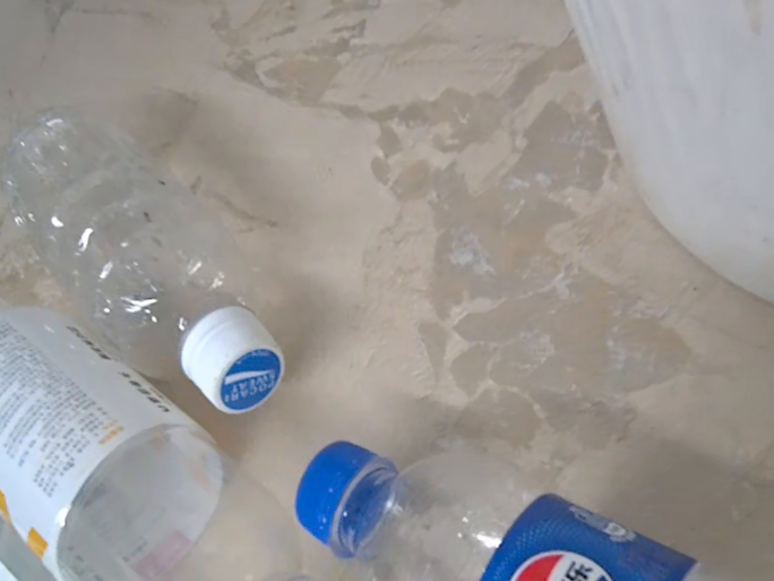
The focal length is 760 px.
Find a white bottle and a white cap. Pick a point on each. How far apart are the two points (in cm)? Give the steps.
White bottle: pixel (136, 246), depth ~ 27.6 cm
White cap: pixel (233, 359), depth ~ 26.2 cm
Gap across the image ~ 5.5 cm
Depth gap = 27.6 - 26.2 = 1.4 cm
Total distance = sqrt(gap across the image**2 + depth gap**2) = sqrt(5.5**2 + 1.4**2) = 5.7 cm
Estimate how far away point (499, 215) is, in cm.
29.2
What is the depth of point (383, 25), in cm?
35.0
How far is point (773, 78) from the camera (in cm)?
14.8
